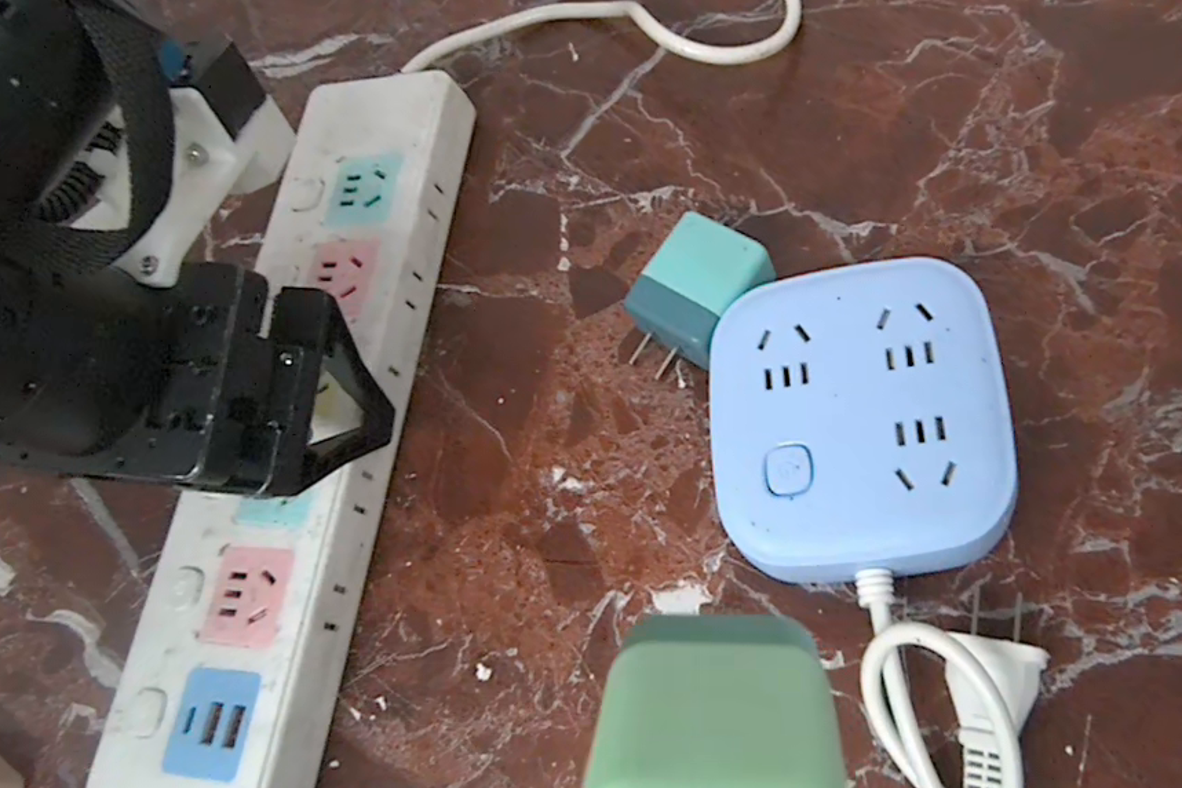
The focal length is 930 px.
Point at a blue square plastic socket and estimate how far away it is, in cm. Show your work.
Pixel: (858, 393)
Edges: (844, 267), (875, 566)
Span in pixels = sqrt((875 - 844)^2 + (566 - 267)^2) = 301 px
Actual span: about 9.8 cm
Distance from the camera = focal length * actual span / span in pixels = 930 * 9.8 / 301 = 30.3 cm
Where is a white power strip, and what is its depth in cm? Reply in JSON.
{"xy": [215, 726], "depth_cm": 33.2}
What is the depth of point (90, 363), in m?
0.27
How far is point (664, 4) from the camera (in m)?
0.45
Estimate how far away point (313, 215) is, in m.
0.42
